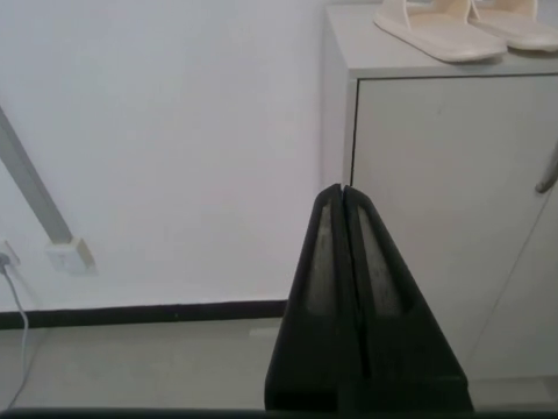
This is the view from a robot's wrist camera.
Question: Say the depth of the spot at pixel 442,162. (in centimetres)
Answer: roughly 36cm

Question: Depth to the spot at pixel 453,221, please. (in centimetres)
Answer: roughly 40cm

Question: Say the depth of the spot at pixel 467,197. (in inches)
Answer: roughly 15in

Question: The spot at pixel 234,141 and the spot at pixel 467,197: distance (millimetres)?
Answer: roughly 377mm

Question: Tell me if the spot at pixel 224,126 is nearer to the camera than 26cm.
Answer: no

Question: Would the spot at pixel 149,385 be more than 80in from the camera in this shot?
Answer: no

